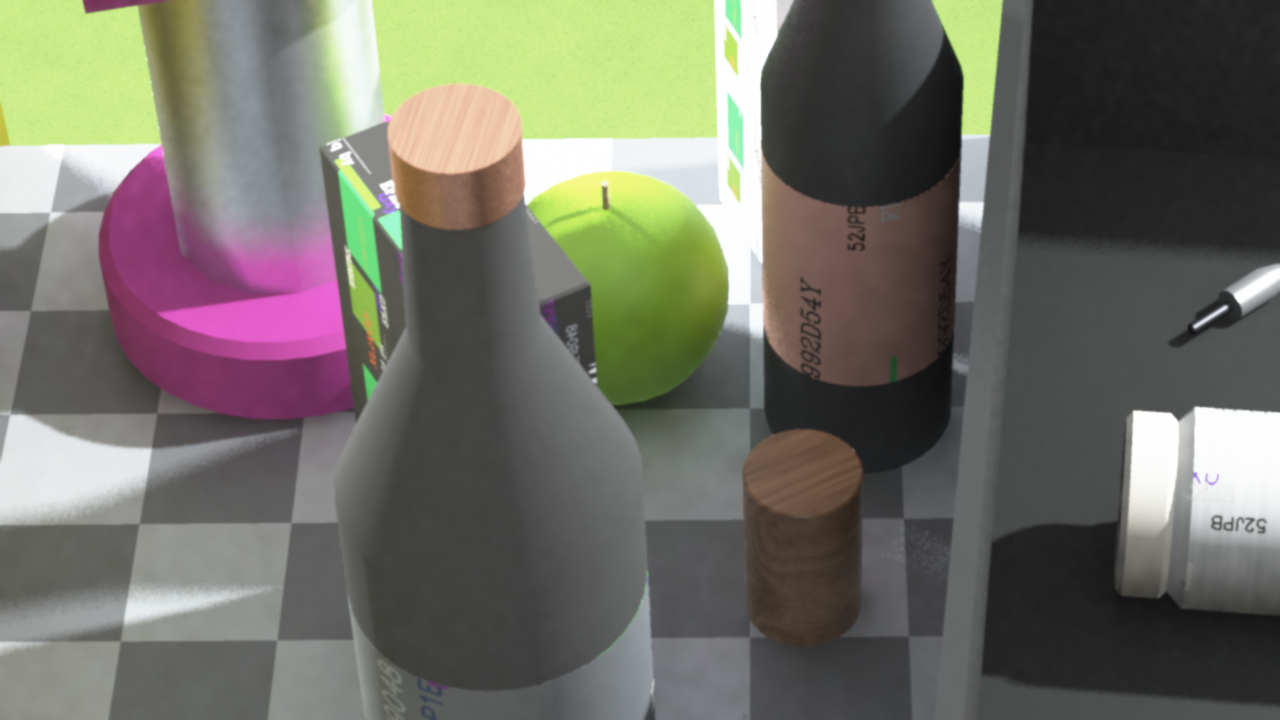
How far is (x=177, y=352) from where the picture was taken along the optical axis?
1137mm

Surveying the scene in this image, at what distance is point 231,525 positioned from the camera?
3.675 feet

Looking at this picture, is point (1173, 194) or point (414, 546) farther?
point (1173, 194)

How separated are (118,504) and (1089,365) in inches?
12.35

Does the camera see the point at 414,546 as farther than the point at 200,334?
No

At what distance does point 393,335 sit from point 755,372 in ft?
0.70

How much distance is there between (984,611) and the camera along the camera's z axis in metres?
1.04

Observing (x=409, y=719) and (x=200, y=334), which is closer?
(x=409, y=719)

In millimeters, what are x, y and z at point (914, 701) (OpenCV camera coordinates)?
(82, 101, 1061)

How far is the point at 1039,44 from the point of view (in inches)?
47.08

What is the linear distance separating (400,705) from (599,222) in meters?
0.26

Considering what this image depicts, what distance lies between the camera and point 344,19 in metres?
1.08

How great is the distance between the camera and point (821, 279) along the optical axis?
106.9 cm

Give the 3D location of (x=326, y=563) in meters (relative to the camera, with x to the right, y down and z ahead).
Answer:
(-0.097, 0.063, 1.108)

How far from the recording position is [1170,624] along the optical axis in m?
1.07

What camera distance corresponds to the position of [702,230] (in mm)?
1123

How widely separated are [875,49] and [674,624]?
0.19m
